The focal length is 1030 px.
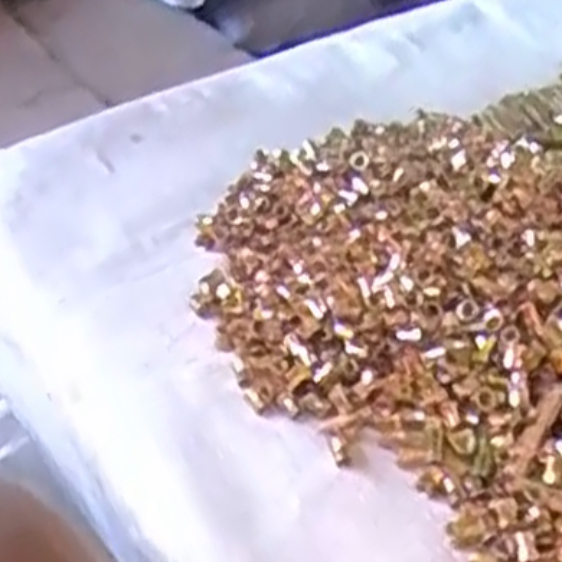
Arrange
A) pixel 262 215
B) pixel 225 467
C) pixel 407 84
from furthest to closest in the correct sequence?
pixel 407 84 → pixel 262 215 → pixel 225 467

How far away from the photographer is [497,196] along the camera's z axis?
50.3cm

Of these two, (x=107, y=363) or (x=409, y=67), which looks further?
(x=409, y=67)

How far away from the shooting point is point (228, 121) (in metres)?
0.636

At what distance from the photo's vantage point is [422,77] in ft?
2.260

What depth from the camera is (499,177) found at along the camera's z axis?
20.28 inches

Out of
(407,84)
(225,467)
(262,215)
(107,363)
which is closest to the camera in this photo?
(225,467)

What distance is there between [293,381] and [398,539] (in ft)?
0.282

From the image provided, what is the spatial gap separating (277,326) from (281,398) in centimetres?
3.8

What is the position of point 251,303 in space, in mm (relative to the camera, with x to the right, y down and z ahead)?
(-14, 11, 495)

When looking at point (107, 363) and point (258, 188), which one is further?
point (258, 188)

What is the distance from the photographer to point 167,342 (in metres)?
0.495

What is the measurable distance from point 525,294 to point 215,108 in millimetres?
264

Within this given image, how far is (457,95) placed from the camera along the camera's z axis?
2.239 ft

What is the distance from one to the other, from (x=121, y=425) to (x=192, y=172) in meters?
0.191

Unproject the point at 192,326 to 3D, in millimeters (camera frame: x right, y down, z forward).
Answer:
(-43, 22, 503)

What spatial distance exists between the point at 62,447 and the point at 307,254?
0.489 ft

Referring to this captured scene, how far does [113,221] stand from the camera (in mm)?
559

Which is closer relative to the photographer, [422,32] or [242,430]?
[242,430]

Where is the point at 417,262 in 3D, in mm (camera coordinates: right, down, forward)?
(62, -8, 479)

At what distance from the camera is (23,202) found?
0.569m

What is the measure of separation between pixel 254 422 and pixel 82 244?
0.511ft

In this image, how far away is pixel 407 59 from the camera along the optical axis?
69.7cm
